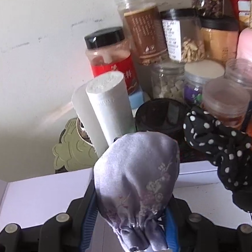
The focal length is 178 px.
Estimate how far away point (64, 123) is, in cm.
44.1
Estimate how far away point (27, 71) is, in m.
0.318
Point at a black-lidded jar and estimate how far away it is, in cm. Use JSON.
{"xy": [160, 117], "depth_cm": 26.2}
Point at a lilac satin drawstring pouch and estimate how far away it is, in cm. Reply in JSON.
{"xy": [136, 180], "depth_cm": 8.9}
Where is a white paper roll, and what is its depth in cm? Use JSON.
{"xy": [109, 105], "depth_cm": 23.6}
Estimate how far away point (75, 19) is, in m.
0.267
